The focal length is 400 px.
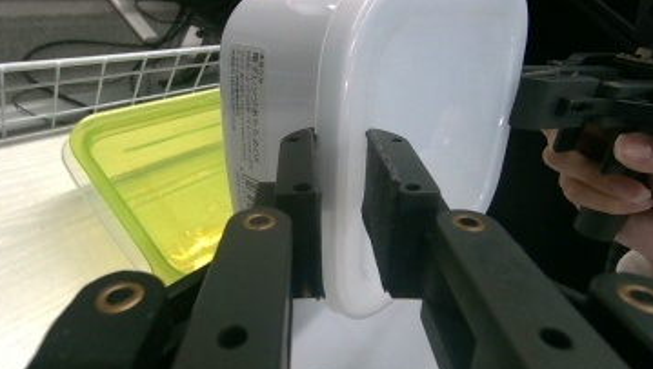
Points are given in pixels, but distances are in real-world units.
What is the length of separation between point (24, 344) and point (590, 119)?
0.891 ft

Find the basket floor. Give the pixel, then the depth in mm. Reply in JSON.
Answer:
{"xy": [20, 213], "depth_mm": 199}

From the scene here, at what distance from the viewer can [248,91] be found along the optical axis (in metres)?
0.131

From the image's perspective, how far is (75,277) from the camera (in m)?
0.193

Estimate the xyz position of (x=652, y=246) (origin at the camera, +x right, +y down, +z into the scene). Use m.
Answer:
(0.202, 0.038, 0.250)

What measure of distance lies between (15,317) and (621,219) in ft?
1.066

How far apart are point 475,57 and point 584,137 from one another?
12.0 centimetres

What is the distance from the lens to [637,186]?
0.729ft

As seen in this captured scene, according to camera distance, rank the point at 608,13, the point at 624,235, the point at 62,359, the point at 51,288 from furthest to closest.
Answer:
the point at 608,13 > the point at 624,235 > the point at 51,288 > the point at 62,359

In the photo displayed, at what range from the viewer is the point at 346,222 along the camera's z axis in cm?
11.5

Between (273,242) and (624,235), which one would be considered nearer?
(273,242)

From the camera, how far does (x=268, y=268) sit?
61mm

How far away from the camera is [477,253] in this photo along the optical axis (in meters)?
0.063

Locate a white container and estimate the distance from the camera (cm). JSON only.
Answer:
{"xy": [341, 149], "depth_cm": 10.4}

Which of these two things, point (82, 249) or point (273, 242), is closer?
point (273, 242)

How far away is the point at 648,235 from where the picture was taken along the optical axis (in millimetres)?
245

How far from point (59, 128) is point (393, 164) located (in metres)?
0.242

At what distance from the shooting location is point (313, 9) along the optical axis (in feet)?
0.367

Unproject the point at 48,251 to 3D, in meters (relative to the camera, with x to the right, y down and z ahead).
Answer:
(-0.140, 0.034, 0.194)
